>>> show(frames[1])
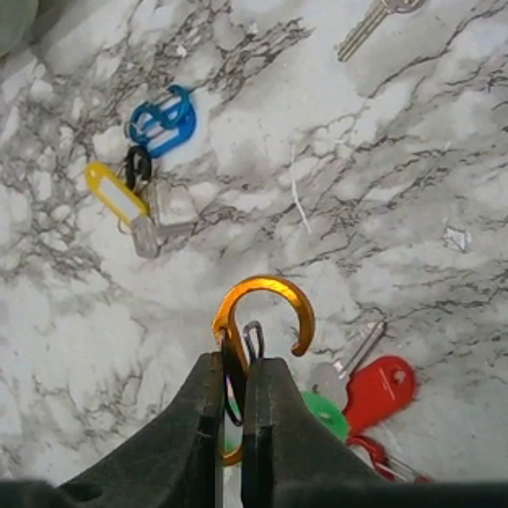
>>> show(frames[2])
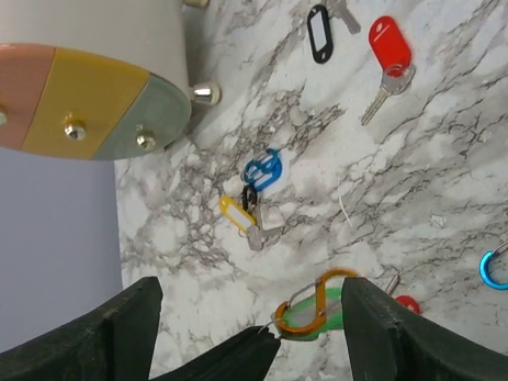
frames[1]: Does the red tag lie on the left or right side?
Right.
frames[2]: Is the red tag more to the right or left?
Right.
